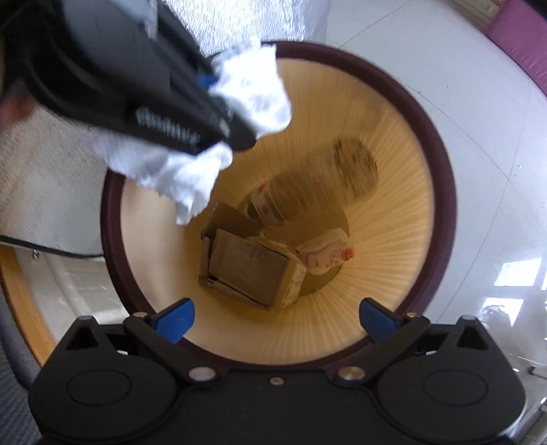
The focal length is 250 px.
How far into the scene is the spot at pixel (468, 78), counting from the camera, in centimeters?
72.1cm.

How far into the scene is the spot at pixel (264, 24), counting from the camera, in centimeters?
24.0cm.

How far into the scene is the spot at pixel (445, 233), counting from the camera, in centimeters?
16.3cm.

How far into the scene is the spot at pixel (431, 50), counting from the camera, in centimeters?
74.9cm.

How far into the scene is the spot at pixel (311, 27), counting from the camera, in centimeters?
30.5cm.

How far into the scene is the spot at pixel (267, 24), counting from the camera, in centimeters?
24.3cm.

